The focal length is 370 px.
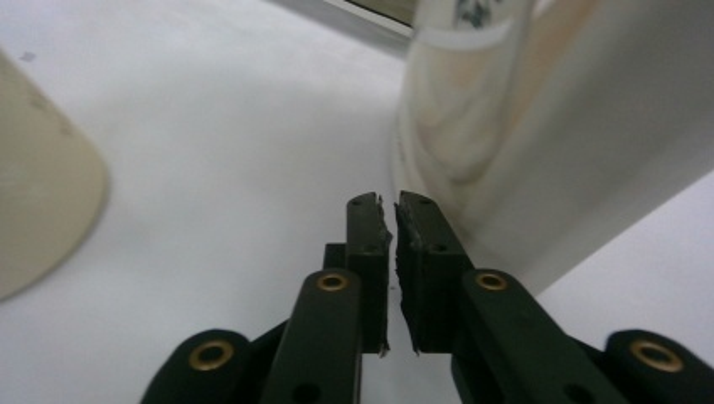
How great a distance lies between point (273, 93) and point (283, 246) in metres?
0.076

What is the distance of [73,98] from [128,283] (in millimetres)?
98

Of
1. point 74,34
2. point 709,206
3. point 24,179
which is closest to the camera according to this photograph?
point 24,179

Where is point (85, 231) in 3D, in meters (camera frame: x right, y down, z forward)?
(-0.100, 0.011, 0.134)

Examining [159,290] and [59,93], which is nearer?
[159,290]

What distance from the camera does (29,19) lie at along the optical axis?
18.9 centimetres

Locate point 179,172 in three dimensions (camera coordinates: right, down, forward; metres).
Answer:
(-0.071, -0.012, 0.147)

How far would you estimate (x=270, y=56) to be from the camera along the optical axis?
0.181 meters

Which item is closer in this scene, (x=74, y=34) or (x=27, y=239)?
(x=27, y=239)

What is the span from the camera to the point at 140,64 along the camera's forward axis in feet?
0.577

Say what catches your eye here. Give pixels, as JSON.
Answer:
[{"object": "white bottle", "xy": [506, 127]}]

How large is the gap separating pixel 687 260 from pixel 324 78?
0.167m

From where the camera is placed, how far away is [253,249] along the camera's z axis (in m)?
0.133

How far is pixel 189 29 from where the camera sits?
7.45 inches

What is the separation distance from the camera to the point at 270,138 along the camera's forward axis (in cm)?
15.7

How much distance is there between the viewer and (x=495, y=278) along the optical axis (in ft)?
0.228

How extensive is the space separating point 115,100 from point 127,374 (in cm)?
11.9

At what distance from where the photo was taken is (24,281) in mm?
122
